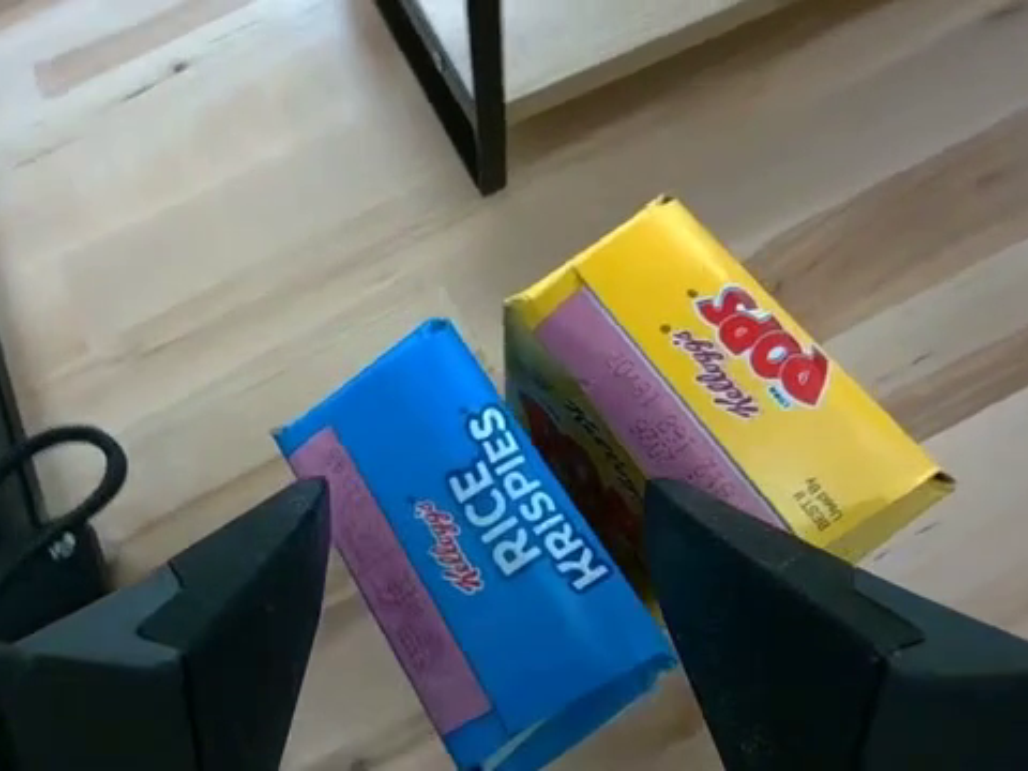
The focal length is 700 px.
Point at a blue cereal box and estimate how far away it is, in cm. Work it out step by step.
Position in the image: (525, 639)
Edge pixels: (376, 618), (562, 491)
Apparent size = sqrt((562 - 376)^2 + (618 - 491)^2) = 225 px
Real size: about 4.1 cm
Depth = focal length * real size / apparent size = 700 * 4.1 / 225 = 12.8 cm
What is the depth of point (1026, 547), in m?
0.22
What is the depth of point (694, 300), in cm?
12.5
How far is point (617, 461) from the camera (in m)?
0.13
